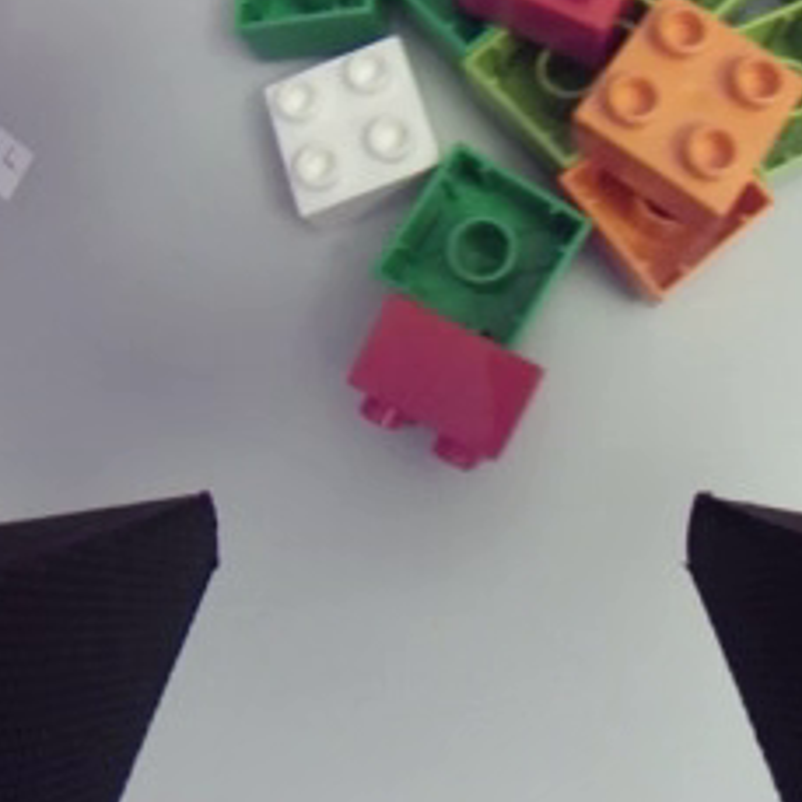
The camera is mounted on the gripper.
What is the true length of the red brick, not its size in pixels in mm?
31 mm.
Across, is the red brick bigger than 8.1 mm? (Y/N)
Y.
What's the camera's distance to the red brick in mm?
144 mm.
